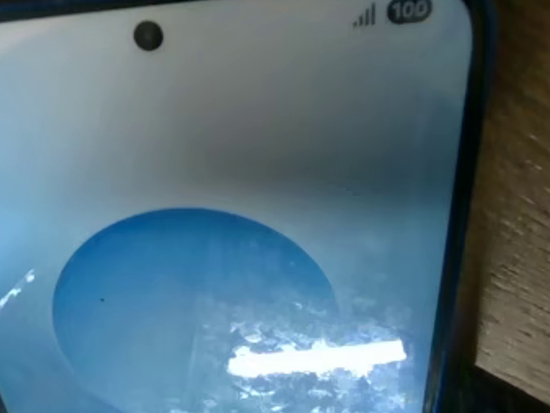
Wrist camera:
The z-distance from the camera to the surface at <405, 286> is 3 in.
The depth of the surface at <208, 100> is 3 in.
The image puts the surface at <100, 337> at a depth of 3 in.
